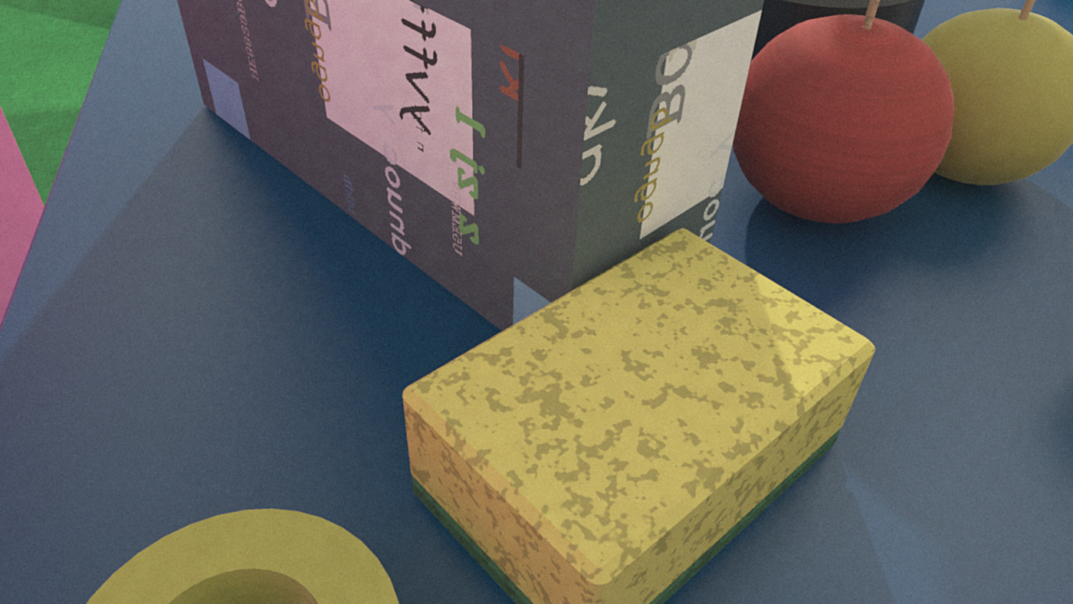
point [271, 155] ↔ the sponge @ [631, 425] distance (inches)	7
shallower of point [271, 155] and point [539, 78]	point [539, 78]
depth to the sponge @ [631, 425] (inches)	6
depth reading for point [657, 241] (inches)	8
